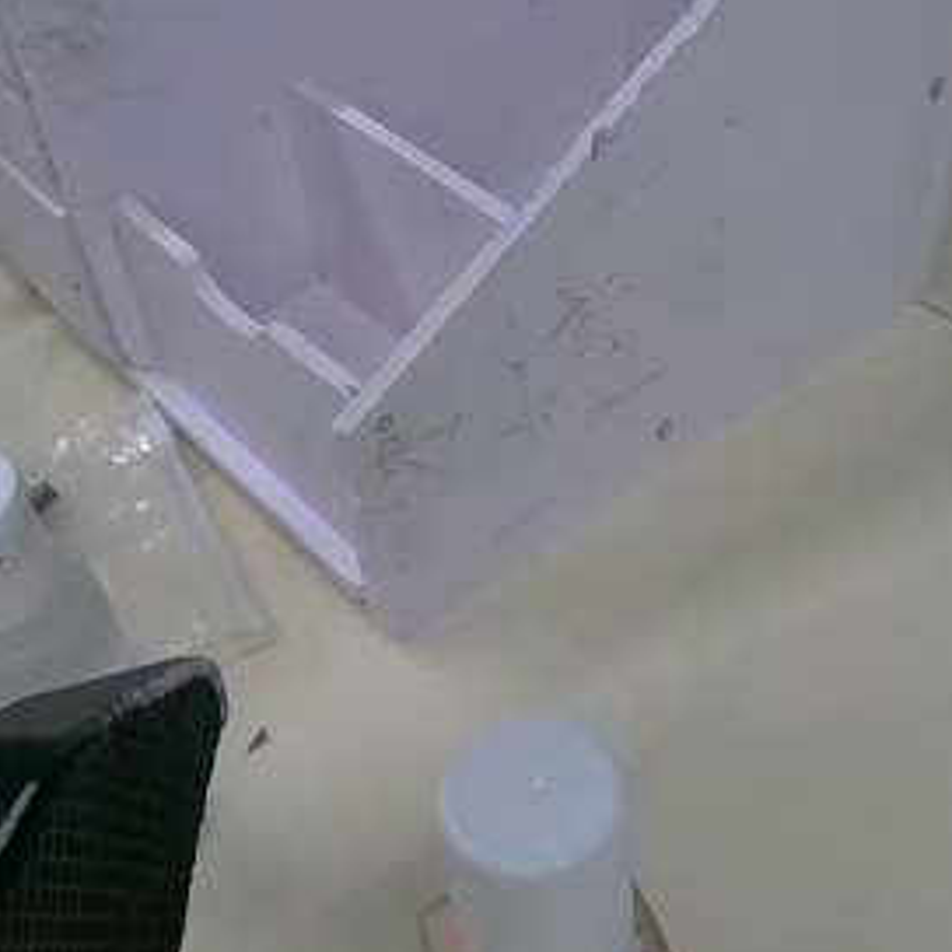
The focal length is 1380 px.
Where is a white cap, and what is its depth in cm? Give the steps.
Location: (537, 827)
Endpoints: (452, 884), (630, 869)
Apparent size = √((630 − 452)² + (884 − 869)²) = 179 px
Physical size ≈ 2.2 cm
Distance from the camera = focal length × physical size ÷ apparent size = 1380 × 2.2 ÷ 179 = 17.0 cm
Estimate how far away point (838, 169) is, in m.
0.320
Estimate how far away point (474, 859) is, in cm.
16.0
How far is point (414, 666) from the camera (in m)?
0.310
